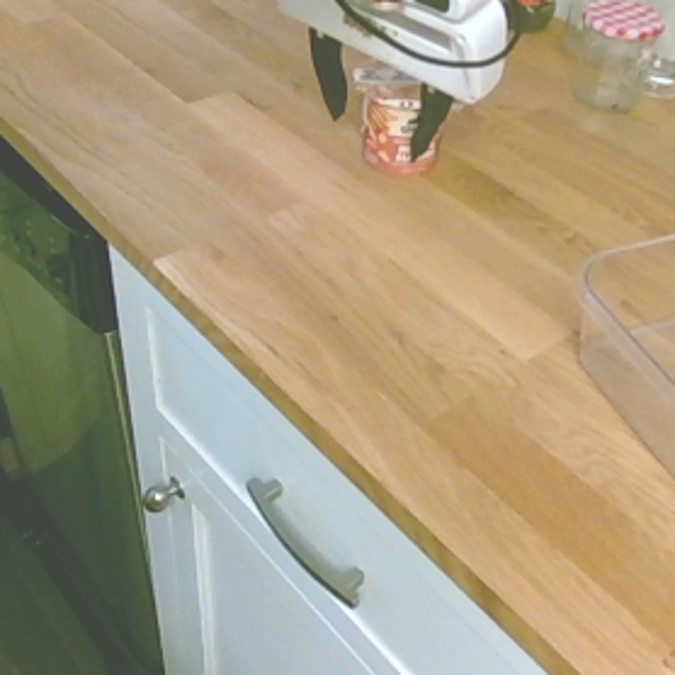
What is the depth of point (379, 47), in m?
0.73
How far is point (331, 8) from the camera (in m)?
0.74
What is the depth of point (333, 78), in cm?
80.1
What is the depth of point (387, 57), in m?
0.74
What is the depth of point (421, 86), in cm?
74.6
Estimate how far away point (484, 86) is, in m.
0.70
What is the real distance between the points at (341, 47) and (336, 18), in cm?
4.4
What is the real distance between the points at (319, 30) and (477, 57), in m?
0.16
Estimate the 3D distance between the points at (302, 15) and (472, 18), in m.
0.16
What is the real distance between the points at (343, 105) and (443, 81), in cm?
14.4
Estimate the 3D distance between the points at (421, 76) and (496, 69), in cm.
6.0
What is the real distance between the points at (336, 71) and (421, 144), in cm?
9.4
